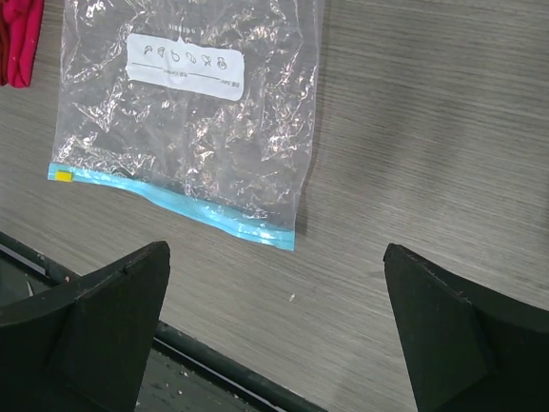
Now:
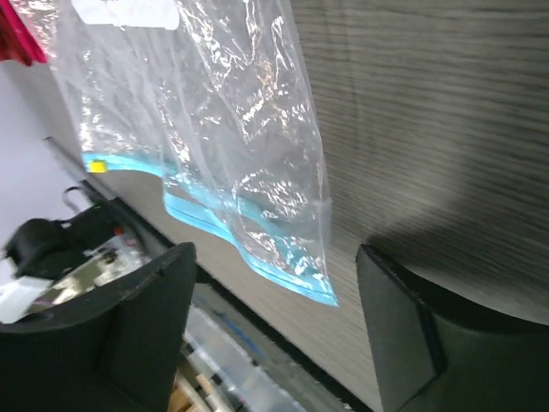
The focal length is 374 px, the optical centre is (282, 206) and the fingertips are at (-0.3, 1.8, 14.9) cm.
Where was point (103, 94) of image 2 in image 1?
[110, 123]
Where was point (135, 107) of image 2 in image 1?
[139, 138]
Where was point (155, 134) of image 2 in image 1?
[149, 159]
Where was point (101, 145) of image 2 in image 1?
[77, 159]
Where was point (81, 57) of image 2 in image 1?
[106, 96]
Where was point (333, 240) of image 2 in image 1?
[297, 214]
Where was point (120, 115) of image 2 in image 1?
[119, 140]
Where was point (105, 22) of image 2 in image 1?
[156, 83]
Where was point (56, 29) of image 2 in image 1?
[92, 75]
